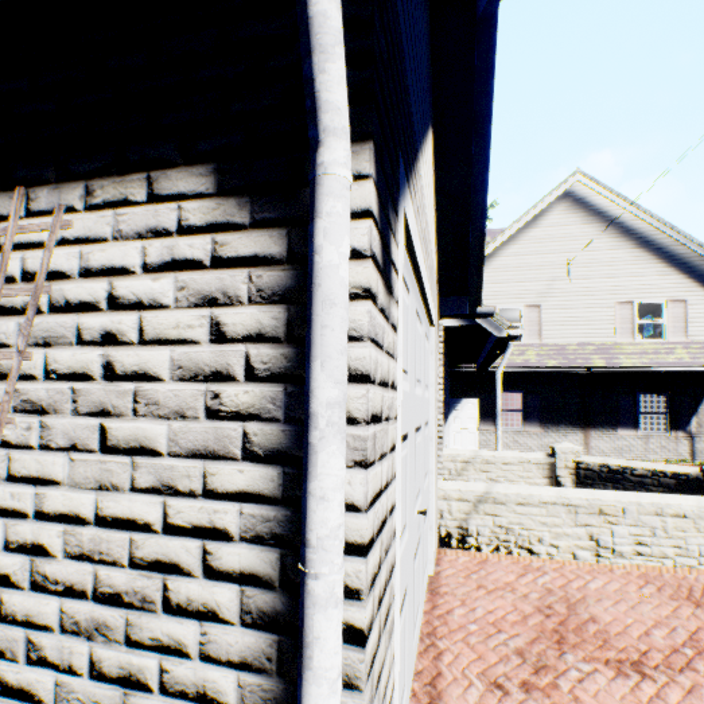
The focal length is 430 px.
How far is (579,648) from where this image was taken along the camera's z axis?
3830 mm

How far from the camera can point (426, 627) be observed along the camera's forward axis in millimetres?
4091

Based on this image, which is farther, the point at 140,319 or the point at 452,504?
the point at 452,504

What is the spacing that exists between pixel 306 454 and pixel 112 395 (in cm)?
74

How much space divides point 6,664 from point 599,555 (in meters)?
5.99

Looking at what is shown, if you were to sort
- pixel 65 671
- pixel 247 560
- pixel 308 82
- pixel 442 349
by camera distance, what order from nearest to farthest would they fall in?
pixel 308 82
pixel 247 560
pixel 65 671
pixel 442 349

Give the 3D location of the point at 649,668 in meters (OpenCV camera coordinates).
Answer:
(2.50, 2.67, 3.57)

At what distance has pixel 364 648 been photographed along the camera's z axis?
1.10 meters

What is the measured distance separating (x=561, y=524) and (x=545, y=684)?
2389 millimetres

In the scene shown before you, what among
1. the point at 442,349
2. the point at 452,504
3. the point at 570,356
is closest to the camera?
the point at 452,504

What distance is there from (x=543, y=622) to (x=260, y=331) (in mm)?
4573

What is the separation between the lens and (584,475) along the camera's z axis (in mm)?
7637

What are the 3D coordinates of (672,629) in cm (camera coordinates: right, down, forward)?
(307, 267, 408)

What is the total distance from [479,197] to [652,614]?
15.7 feet

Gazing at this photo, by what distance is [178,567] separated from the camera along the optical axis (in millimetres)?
1252

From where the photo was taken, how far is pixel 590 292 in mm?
17403

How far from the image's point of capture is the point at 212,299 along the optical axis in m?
1.33

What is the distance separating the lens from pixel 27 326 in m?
1.46

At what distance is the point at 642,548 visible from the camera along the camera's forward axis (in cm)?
523

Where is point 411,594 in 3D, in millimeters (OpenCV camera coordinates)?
(398, 1650, 2856)

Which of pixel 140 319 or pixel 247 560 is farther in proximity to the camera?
pixel 140 319

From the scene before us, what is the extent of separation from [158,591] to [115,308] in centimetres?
91

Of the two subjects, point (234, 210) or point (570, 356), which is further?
point (570, 356)
